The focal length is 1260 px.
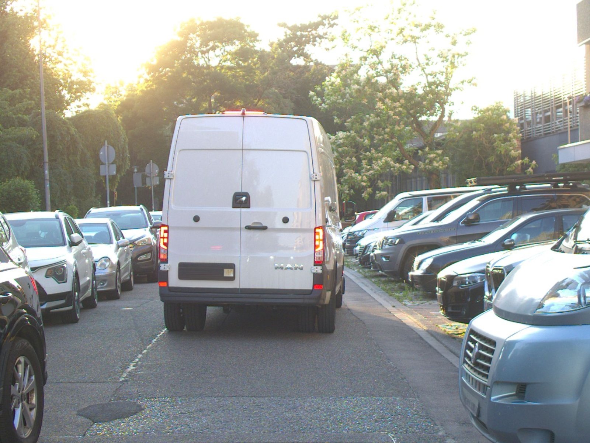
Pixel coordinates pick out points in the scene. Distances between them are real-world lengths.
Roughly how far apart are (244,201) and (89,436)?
5879 millimetres

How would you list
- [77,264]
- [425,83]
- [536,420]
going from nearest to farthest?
[536,420], [77,264], [425,83]

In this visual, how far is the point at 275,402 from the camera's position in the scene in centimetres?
1008

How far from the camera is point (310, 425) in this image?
29.1 feet

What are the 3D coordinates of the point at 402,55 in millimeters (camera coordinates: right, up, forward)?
(5952, 9107, 70054)

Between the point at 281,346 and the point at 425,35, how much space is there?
55.3 m

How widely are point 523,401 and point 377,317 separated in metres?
11.6

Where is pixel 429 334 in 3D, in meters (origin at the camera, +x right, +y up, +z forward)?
(1.68, -1.40, 15.81)

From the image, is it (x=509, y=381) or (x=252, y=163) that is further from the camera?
(x=252, y=163)

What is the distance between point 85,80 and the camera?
7436 centimetres

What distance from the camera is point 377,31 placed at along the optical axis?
222 ft

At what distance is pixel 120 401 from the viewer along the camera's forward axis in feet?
33.0

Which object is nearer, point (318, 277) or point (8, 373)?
point (8, 373)

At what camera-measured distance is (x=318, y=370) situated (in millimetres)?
11869

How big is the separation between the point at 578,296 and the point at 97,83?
233 ft

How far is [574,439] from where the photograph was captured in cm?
623

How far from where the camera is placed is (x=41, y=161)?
47629 mm

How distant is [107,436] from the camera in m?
8.74

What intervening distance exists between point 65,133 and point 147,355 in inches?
1427

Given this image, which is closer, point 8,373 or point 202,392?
point 8,373

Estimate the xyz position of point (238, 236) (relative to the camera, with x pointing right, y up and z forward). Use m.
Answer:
(-0.64, -0.17, 14.22)

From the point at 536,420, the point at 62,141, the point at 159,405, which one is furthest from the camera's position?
the point at 62,141

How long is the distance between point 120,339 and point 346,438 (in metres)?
6.62
